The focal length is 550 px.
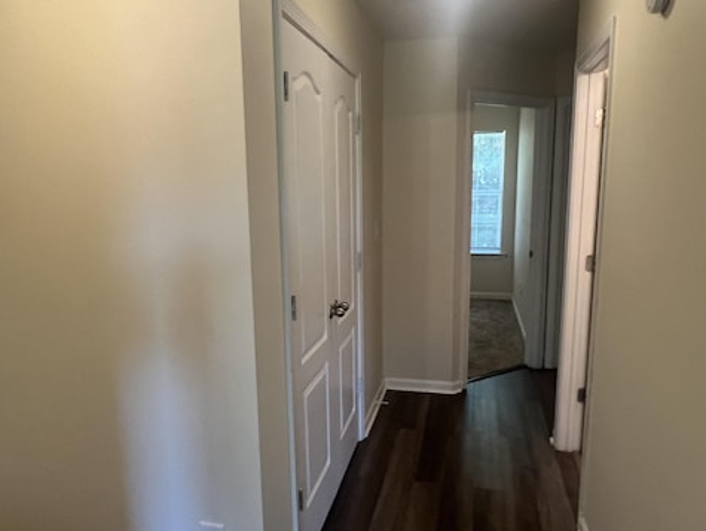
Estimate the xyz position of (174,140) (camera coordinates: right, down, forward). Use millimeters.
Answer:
(-476, -331, 1480)

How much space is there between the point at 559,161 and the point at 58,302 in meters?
3.28

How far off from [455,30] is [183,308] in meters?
2.51

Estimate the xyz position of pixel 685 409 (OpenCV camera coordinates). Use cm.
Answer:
(76, 33, 124)

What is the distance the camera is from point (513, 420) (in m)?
3.34

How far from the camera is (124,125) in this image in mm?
1510

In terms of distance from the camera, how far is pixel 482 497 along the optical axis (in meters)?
2.54

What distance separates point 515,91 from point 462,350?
174cm

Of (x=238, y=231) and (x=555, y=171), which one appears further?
(x=555, y=171)

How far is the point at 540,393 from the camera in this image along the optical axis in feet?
12.3

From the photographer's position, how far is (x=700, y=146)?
1.21m

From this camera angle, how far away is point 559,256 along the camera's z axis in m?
3.93

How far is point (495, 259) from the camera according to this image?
22.2ft

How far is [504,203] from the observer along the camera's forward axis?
21.8 ft

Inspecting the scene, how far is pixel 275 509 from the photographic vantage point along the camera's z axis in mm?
1723

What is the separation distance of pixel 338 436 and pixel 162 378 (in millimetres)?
1161

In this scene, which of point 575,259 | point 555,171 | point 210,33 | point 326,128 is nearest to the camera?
point 210,33

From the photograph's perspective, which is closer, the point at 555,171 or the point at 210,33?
the point at 210,33

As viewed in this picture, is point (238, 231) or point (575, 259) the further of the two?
point (575, 259)

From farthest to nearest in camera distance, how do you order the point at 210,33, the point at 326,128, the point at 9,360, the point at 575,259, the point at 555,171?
the point at 555,171
the point at 575,259
the point at 326,128
the point at 9,360
the point at 210,33

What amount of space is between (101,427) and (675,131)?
1.81 m

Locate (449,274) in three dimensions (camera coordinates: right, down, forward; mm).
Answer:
(629, 61, 3594)

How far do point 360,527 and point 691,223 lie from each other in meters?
1.78
